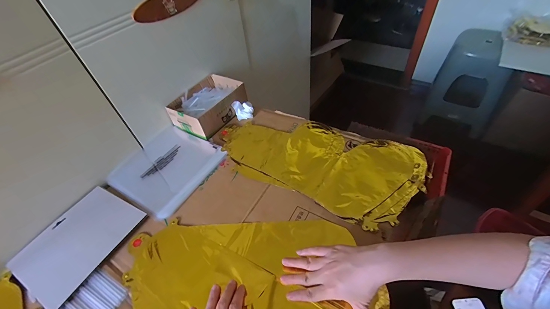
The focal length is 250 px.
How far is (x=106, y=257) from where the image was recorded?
1.495 ft

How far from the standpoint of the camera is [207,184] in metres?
0.549

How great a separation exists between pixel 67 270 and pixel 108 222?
3.76 inches

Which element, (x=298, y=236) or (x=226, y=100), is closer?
(x=298, y=236)

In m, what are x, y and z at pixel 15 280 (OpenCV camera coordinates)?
(-0.461, 0.223, 0.439)

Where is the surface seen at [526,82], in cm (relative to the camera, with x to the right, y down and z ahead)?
(154.8, -44.3, 152.0)

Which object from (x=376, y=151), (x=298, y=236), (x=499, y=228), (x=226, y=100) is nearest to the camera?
(x=298, y=236)

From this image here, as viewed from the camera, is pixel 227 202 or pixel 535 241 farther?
pixel 227 202

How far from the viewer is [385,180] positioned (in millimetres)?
518

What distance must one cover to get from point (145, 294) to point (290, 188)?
0.312m

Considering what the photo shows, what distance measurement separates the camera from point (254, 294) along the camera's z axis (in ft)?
1.293

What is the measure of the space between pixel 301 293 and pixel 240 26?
2.477 feet

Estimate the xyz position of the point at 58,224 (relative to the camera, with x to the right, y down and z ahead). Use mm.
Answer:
(-441, 143, 503)

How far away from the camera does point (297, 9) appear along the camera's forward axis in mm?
1231

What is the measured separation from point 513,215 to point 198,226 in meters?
0.898

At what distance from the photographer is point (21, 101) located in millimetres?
502

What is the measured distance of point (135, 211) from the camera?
50.7cm

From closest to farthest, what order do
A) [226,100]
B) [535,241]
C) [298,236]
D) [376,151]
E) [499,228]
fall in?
[535,241] → [298,236] → [376,151] → [226,100] → [499,228]

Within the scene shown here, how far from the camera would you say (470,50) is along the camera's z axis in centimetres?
161.1

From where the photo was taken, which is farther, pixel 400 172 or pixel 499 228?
pixel 499 228

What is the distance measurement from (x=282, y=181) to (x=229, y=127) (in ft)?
0.749

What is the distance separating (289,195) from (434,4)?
1.643 meters

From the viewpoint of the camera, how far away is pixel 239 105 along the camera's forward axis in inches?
26.92
